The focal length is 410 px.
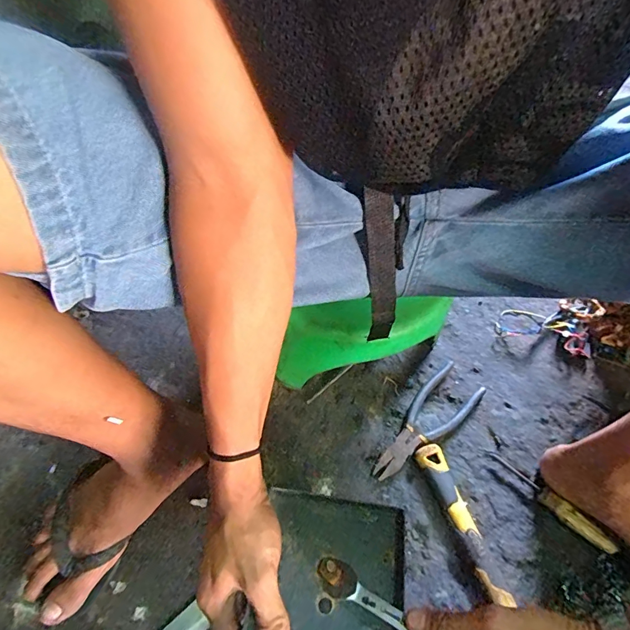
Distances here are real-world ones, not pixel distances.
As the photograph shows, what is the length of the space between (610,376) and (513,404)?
15.9 cm

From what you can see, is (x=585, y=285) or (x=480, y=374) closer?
(x=585, y=285)

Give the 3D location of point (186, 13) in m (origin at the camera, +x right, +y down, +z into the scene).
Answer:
(-0.055, -0.128, 0.176)

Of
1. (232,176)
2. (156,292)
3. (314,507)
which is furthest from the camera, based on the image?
(314,507)

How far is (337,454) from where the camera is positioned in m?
0.54

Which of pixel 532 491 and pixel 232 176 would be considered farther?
pixel 532 491

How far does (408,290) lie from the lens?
1.237 ft

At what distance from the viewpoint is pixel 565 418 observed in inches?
22.67

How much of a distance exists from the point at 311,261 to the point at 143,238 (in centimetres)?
13.7

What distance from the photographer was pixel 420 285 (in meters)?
0.37

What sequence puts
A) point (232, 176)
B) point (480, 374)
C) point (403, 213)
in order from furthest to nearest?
point (480, 374) → point (403, 213) → point (232, 176)

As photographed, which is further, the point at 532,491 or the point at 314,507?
the point at 532,491

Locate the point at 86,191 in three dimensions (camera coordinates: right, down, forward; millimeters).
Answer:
(-130, -70, 235)

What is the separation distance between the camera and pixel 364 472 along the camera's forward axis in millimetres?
533

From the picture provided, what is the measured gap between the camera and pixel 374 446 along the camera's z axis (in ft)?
1.80

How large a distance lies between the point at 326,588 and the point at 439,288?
26.6 centimetres

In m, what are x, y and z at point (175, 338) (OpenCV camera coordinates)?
(-0.204, 0.035, 0.606)

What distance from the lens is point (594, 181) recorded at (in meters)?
0.29

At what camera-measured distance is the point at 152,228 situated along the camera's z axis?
0.883 ft

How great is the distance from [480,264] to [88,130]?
28.6 centimetres

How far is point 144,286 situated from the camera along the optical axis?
0.943 feet

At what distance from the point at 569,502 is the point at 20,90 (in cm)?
65.2

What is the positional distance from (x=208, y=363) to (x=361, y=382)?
0.34 metres
